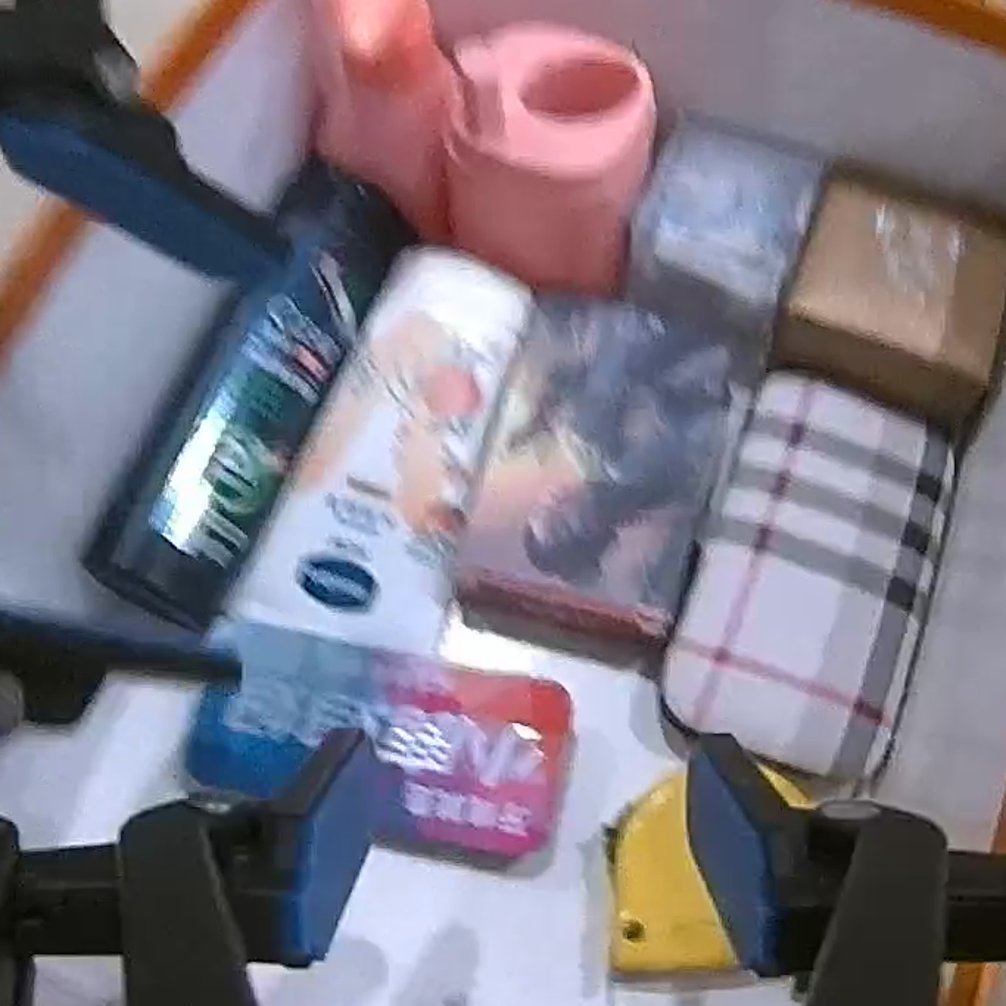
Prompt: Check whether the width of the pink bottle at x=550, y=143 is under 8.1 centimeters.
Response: yes

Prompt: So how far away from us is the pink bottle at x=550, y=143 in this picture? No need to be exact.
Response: Estimated at 25 centimeters.

